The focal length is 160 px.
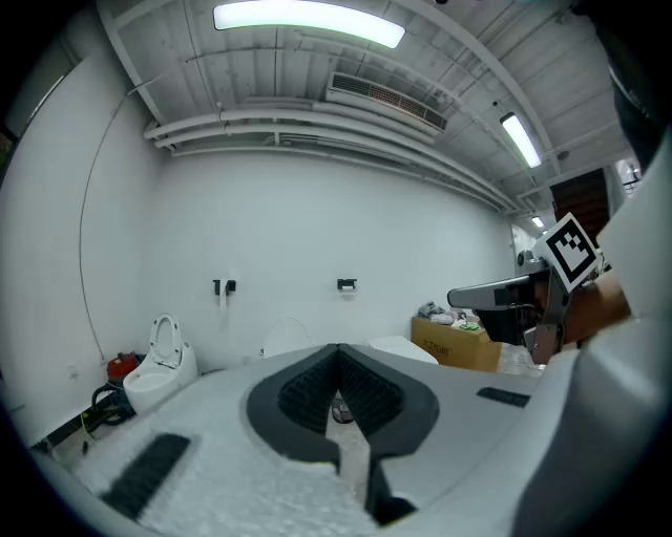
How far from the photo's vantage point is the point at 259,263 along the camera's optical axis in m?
1.405

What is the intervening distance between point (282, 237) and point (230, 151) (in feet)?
4.138

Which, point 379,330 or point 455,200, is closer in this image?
point 379,330

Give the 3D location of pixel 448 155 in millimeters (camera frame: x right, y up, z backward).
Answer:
(1678, 1662, -1766)

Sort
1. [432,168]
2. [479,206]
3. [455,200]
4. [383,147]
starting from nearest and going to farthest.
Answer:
1. [383,147]
2. [432,168]
3. [455,200]
4. [479,206]

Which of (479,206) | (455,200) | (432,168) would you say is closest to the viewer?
(432,168)

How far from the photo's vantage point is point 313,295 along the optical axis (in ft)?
4.942

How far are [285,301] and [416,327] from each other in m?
1.485

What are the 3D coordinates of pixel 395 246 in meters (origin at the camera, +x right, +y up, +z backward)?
(0.692, 0.239, -1.769)

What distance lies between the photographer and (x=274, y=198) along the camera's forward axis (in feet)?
4.853

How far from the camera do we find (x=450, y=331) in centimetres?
120.5

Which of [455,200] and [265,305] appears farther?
[455,200]

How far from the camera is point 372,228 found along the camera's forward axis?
5.629 ft

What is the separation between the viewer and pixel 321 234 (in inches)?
61.87

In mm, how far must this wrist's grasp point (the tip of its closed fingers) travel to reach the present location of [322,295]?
1441

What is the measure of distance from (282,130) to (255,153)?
0.447 m

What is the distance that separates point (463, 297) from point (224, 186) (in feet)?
6.536

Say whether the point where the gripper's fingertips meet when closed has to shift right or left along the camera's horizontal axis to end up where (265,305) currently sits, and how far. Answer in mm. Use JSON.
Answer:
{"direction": "left", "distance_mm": 665}

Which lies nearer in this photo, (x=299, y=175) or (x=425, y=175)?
(x=299, y=175)

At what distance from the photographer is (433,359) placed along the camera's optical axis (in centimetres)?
104.6

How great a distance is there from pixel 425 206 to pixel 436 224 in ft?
0.998

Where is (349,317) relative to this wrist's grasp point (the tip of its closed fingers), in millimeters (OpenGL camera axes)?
(129, -457, -1465)

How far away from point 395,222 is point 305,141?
4.668ft

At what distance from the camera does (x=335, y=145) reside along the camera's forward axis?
1.581m

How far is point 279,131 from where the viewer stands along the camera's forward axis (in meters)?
1.246

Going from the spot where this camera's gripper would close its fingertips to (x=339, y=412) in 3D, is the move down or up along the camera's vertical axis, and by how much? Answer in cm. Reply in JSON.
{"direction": "down", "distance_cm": 109.5}

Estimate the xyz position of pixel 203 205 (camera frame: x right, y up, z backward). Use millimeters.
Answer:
(-1359, 643, -1289)
